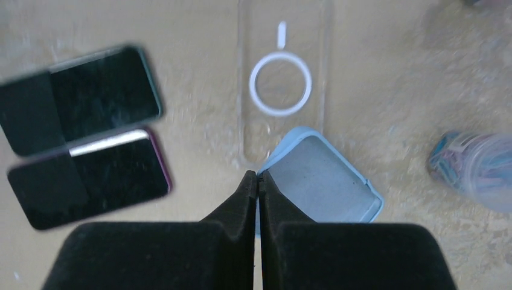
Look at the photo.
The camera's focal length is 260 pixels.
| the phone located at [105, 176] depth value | 25 cm |
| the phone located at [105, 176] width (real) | 7 cm |
